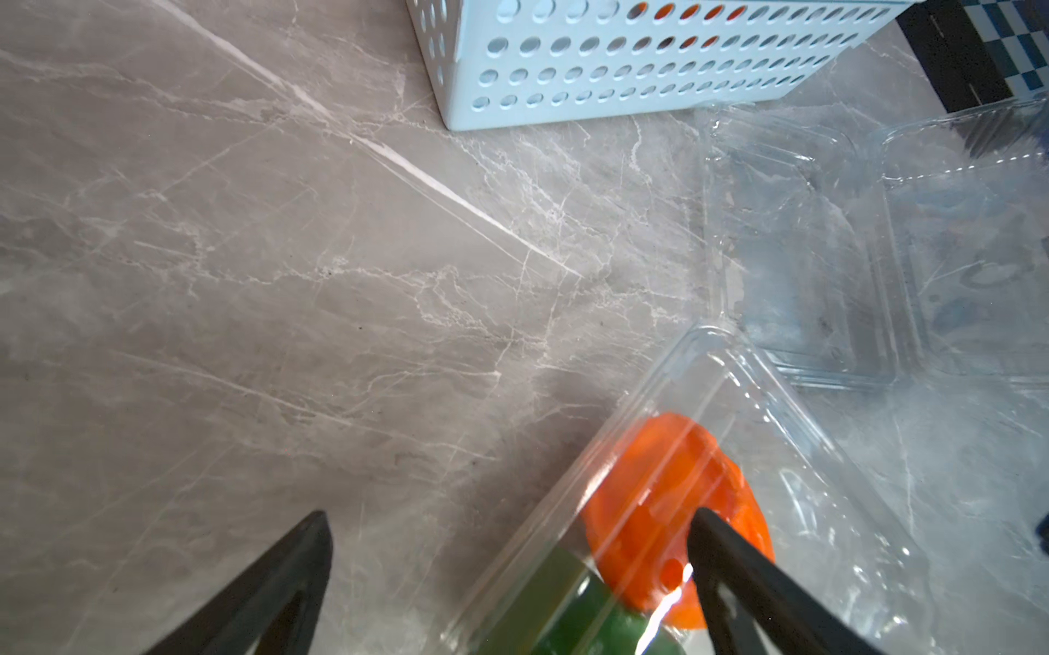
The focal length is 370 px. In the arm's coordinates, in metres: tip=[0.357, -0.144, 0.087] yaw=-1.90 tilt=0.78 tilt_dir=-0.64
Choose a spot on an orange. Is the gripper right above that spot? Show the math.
Orange: pixel (653, 487)
Where the gripper would land: (469, 488)
Gap right in the image ≈ 0.064 m
Gap up in the image ≈ 0.003 m
Image right, in the arm's axes = (cos(yaw), sin(yaw)) = (cos(-1.90), sin(-1.90)) = (-0.323, -0.946)
Image up, in the arm's axes = (-sin(yaw), cos(yaw)) = (0.946, -0.323)
Move = gap right × image right + gap up × image up = 0.064 × (-0.323, -0.946) + 0.003 × (0.946, -0.323) = (-0.018, -0.062) m
New position = tip + move = (0.357, -0.144) + (-0.018, -0.062) = (0.339, -0.206) m
Length of the move = √((-0.018)² + (-0.062)²) = 0.065 m
Lined up (within 0.02 m)? 0.065 ≥ 0.02, so no
